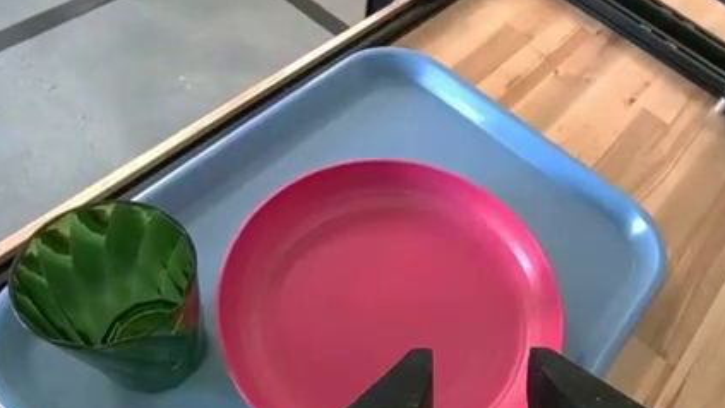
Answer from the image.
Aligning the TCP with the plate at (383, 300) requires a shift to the left.
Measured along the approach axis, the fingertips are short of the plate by 0.30 m.
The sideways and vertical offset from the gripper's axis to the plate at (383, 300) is 0.05 m left and 0.11 m down.
